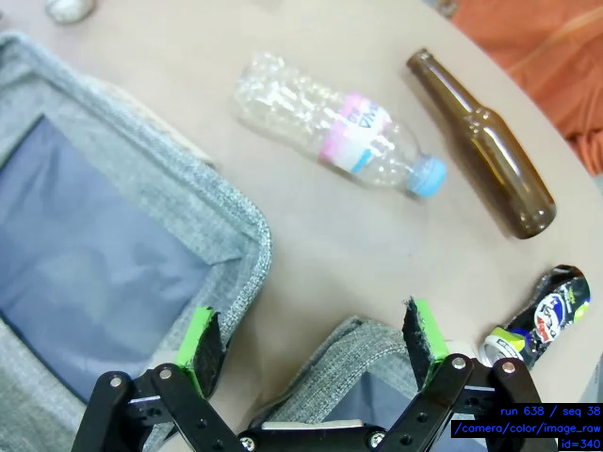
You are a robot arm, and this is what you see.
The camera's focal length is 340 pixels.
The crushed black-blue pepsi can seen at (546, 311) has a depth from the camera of 0.253 m.
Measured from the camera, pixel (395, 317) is 0.273 m away.
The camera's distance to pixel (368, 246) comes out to 0.276 m.
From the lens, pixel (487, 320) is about 0.287 m away.
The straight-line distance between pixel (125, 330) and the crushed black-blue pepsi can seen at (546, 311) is 0.362 m.
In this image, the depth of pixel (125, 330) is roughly 0.235 m.
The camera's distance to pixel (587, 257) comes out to 0.318 m.
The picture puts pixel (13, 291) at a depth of 0.218 m.
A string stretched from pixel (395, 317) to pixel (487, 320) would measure 0.101 m.
